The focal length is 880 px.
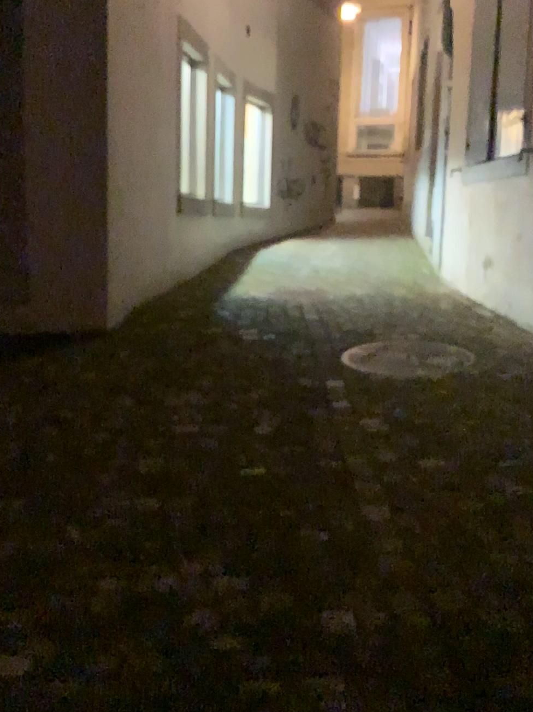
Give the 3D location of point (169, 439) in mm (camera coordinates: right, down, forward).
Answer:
(-377, 326, 3426)

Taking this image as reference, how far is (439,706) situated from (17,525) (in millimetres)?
1419

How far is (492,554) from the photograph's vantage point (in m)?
2.46

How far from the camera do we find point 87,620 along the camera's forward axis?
214cm

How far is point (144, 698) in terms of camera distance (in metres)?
1.86

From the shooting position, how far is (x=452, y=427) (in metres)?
3.49

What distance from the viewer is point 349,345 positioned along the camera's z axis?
15.8ft

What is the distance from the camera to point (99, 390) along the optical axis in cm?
408

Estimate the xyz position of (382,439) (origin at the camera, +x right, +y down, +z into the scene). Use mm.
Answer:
(447, 322, 3374)

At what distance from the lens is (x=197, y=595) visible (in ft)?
7.44

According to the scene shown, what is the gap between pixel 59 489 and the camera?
2.97 metres

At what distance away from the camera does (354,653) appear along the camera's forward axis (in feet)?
6.61

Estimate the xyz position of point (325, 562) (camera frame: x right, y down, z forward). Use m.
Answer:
(0.16, 0.57, 2.44)
